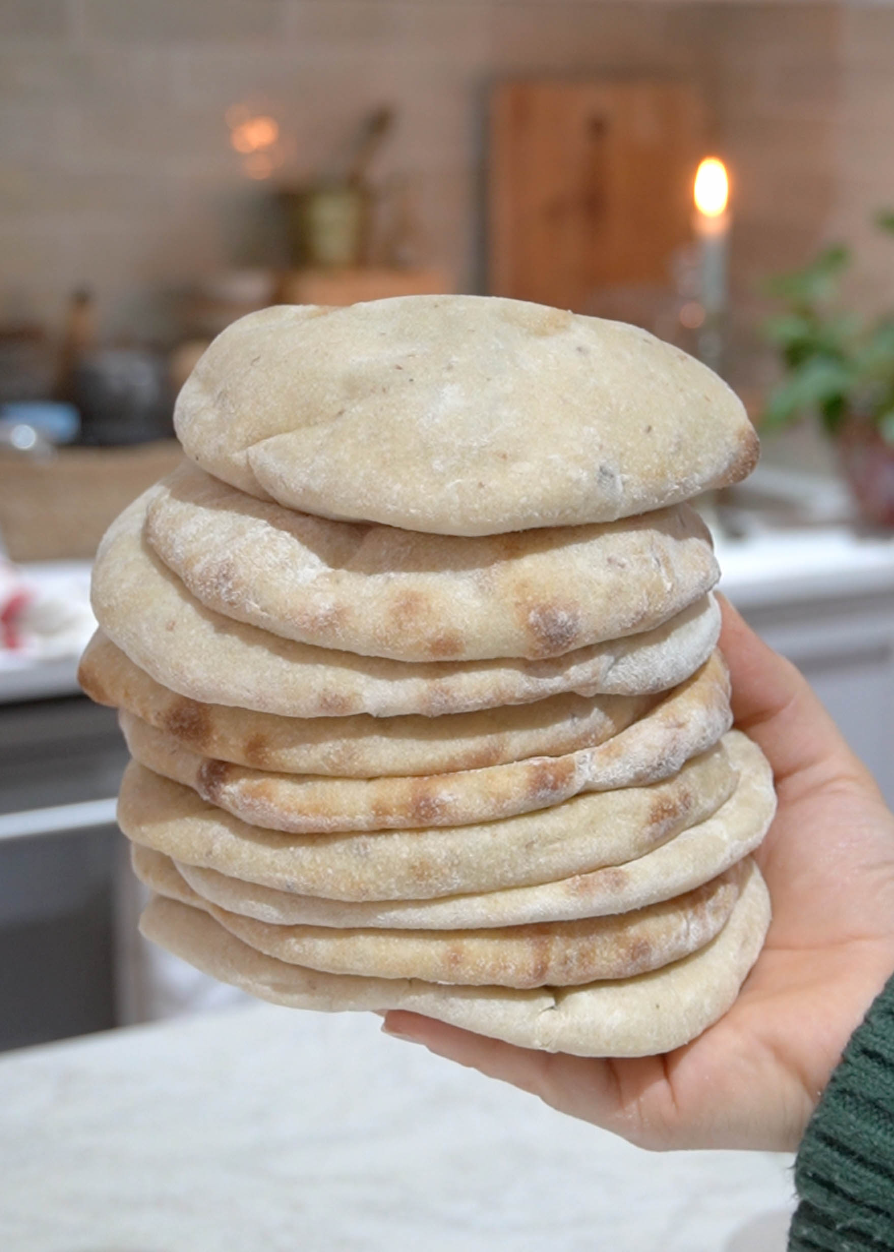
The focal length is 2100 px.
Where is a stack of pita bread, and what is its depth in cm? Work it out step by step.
Location: (438, 672)
Endpoints: (344, 309), (545, 1048)
Size in the image = sqrt((545 - 344)**2 + (1048 - 309)**2) = 766 px
Real size ~ 19.4 cm
Distance from the camera = focal length * real size / size in the image = 2100 * 19.4 / 766 = 53.2 cm
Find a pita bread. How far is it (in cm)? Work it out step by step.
Location: (570, 898)
Endpoints: (139, 843), (760, 837)
Size in the image = sqrt((760 - 139)**2 + (843 - 837)**2) = 621 px
Real size ~ 15.9 cm
Distance from the camera = focal length * real size / size in the image = 2100 * 15.9 / 621 = 53.8 cm
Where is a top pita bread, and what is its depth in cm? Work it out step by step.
Location: (461, 416)
Endpoints: (180, 401), (751, 431)
Size in the image = sqrt((751 - 180)**2 + (431 - 401)**2) = 572 px
Real size ~ 14.4 cm
Distance from the camera = focal length * real size / size in the image = 2100 * 14.4 / 572 = 52.9 cm
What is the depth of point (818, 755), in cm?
66.8
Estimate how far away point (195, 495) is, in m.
0.55
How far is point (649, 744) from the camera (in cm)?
53.9
